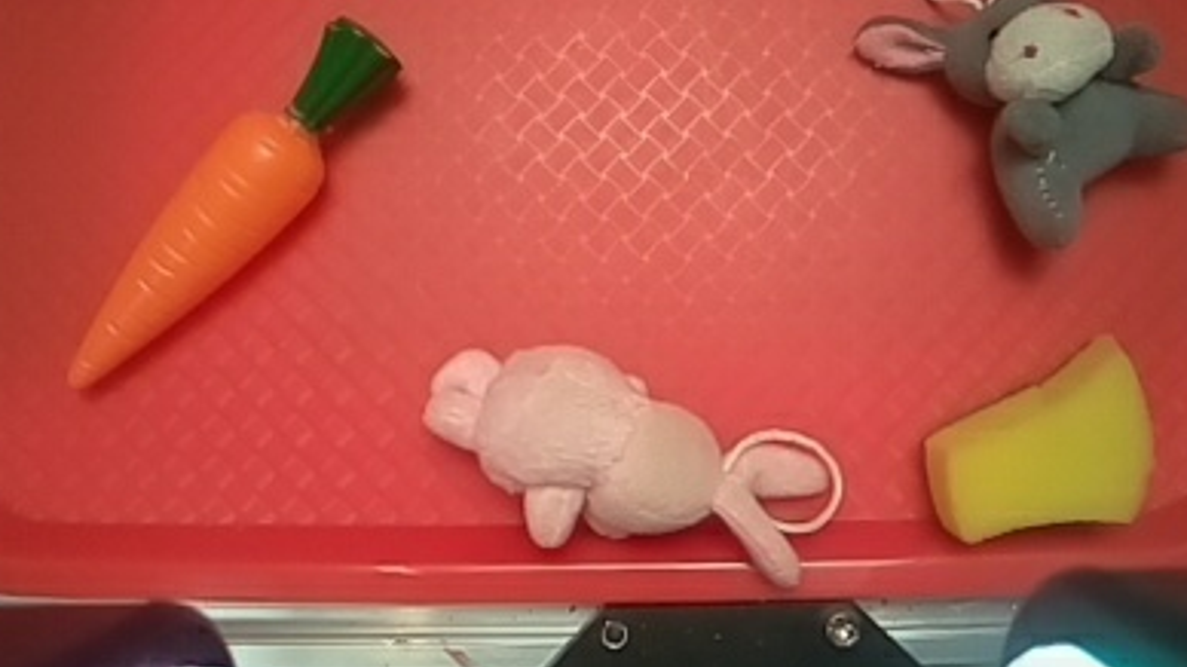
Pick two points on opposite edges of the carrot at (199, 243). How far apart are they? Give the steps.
Actual size ≈ 14.0 cm
Edge pixels: (74, 387), (378, 39)
Size in the image = √((378 − 74)² + (387 − 39)²) = 462 px
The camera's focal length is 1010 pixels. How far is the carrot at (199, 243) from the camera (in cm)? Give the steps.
Distance from the camera = focal length × actual size ÷ size in the image = 1010 × 14.0 ÷ 462 = 30.6 cm
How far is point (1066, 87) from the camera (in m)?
0.278
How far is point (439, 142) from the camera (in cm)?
31.3
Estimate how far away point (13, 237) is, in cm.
31.4
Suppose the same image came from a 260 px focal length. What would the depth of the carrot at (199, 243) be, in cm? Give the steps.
Distance from the camera = focal length × actual size ÷ size in the image = 260 × 14.0 ÷ 462 = 7.9 cm
